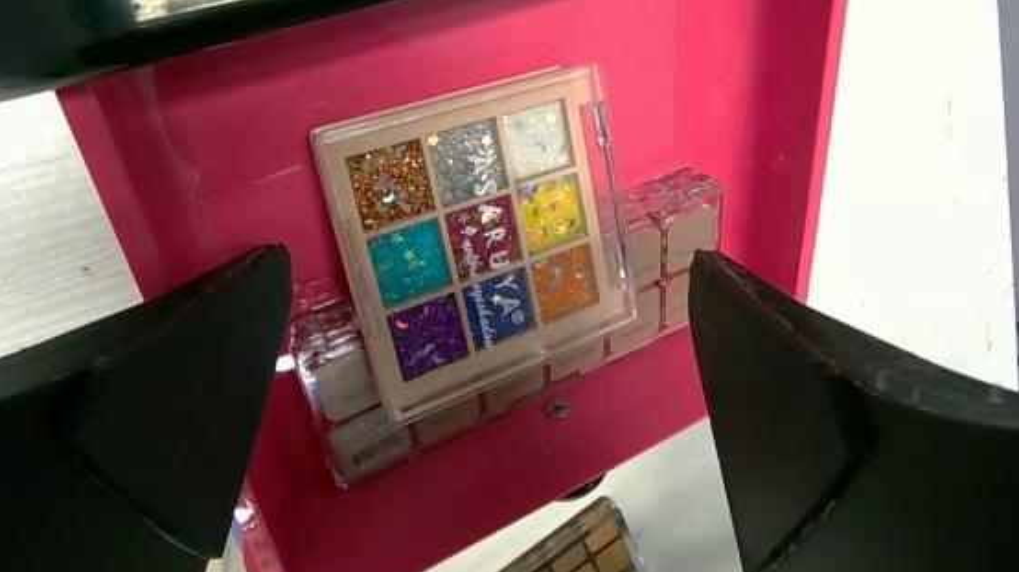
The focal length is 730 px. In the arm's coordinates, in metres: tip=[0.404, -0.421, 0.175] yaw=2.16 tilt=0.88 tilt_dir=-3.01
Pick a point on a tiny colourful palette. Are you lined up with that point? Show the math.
Tiny colourful palette: at (479, 225)
Spot straight below the gripper: (443, 242)
Offset right in the picture ≈ 0.009 m
Offset up in the picture ≈ 0.003 m
Picture right, in the arm's axes = (cos(yaw), sin(yaw)) = (cos(2.16), sin(2.16)) = (-0.556, 0.831)
Picture up, in the arm's axes = (-sin(yaw), cos(yaw)) = (-0.831, -0.556)
Move = offset right × picture right + offset up × picture up = 0.009 × (-0.556, 0.831) + 0.003 × (-0.831, -0.556) = (-0.007, 0.006) m
Target = tip + move = (0.404, -0.421) + (-0.007, 0.006) = (0.397, -0.415) m
Distance to move = √((-0.007)² + 0.006²) = 0.009 m
Lined up (within 0.02 m)? 0.009 < 0.02, so yes
